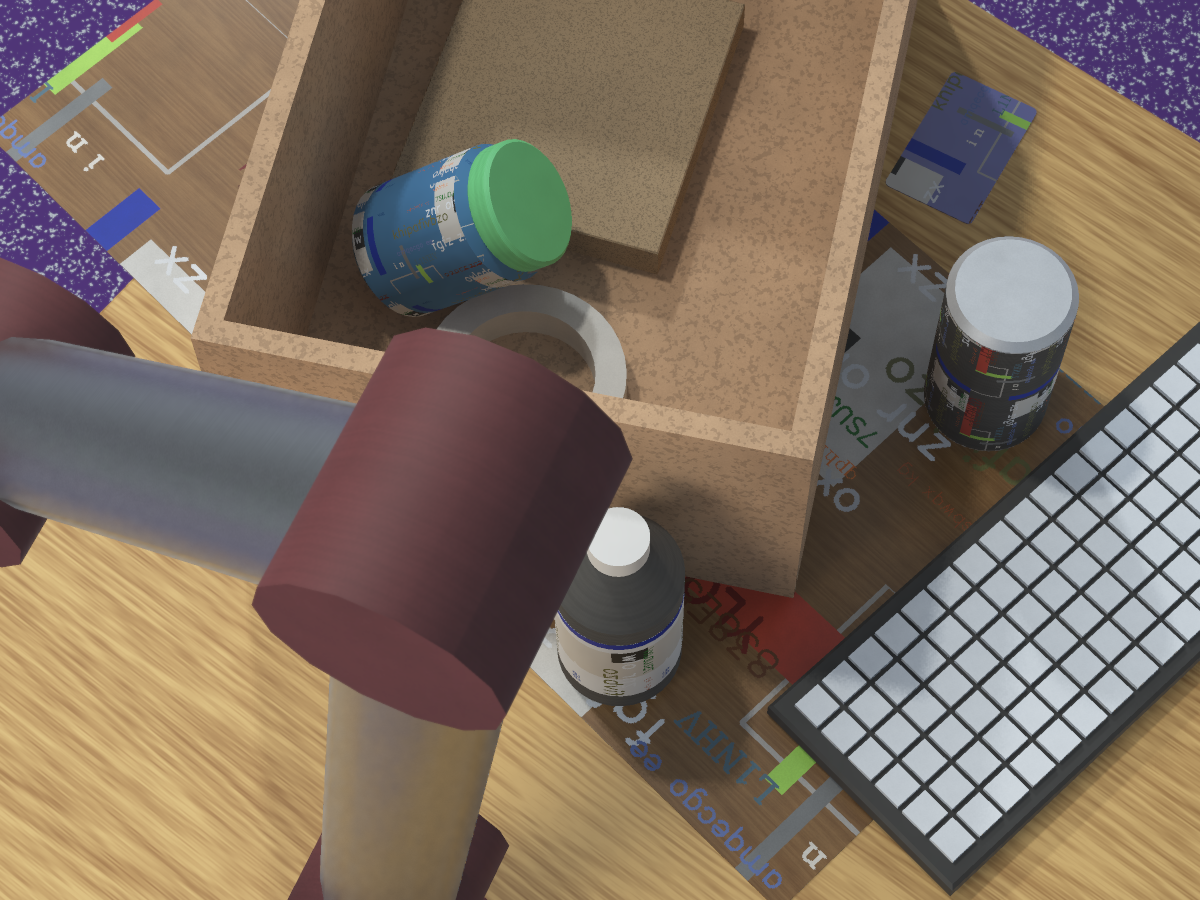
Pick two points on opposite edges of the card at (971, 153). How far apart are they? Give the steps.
Actual span ≈ 5.3 cm
Edges: (920, 123), (1001, 171)
Span in the image = √((1001 - 920)² + (171 - 123)²) = 94 px
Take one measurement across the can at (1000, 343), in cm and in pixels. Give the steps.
Actual span ≈ 6.4 cm
Edges: (937, 328), (1061, 359)
Span in the image = √((1061 - 937)² + (359 - 328)²) = 128 px
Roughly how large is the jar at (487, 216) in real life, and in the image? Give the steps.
Actual span ≈ 11.7 cm
Edges: (358, 265), (565, 188)
Span in the image = √((565 - 358)² + (265 - 188)²) = 221 px
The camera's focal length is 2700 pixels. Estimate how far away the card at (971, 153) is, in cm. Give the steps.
Distance = focal length · actual span / span in the image = 2700 · 5.3 / 94 = 152.2 cm
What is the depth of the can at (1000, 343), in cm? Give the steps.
Distance = focal length · actual span / span in the image = 2700 · 6.4 / 128 = 135.0 cm
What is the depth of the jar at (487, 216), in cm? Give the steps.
Distance = focal length · actual span / span in the image = 2700 · 11.7 / 221 = 142.9 cm
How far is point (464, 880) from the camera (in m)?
1.150
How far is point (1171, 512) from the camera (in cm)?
140.3
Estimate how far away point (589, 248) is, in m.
1.479
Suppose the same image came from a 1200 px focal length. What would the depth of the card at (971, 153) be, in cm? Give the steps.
Distance = focal length · actual span / span in the image = 1200 · 5.3 / 94 = 67.7 cm
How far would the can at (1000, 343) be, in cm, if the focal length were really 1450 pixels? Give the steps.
Distance = focal length · actual span / span in the image = 1450 · 6.4 / 128 = 72.5 cm
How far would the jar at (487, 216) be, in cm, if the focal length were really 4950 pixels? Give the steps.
Distance = focal length · actual span / span in the image = 4950 · 11.7 / 221 = 262.1 cm
